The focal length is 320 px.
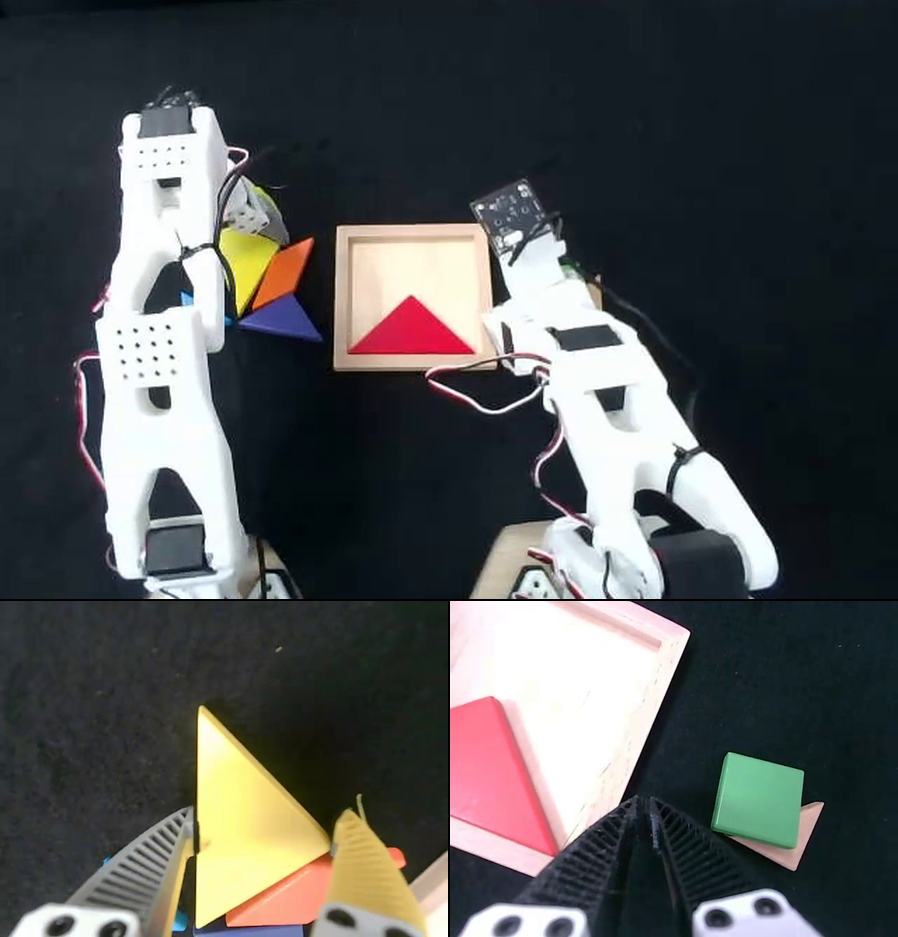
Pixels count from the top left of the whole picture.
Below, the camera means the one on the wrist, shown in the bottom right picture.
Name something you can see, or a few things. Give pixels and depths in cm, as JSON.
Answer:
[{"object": "green square", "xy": [759, 799], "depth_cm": 13.4}]

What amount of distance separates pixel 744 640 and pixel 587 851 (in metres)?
0.120

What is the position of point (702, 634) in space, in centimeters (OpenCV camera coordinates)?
(1.5, -6.1, 15.0)

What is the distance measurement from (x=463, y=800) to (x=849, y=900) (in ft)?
0.582

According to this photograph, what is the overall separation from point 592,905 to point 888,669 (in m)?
0.180

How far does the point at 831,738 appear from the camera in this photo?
0.516ft

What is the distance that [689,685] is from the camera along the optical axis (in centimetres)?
14.7

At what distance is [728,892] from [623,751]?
77mm

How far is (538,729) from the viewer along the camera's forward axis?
0.443 ft

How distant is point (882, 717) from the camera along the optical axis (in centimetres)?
16.3

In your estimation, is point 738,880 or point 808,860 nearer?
point 738,880

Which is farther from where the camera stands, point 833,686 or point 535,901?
point 833,686

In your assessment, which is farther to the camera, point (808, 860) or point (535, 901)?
point (808, 860)

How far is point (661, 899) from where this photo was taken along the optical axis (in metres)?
0.138

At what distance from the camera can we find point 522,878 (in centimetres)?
13.1

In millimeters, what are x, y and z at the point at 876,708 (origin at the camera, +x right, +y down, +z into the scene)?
(105, -28, 163)

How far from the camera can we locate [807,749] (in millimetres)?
155

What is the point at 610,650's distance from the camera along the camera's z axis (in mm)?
142
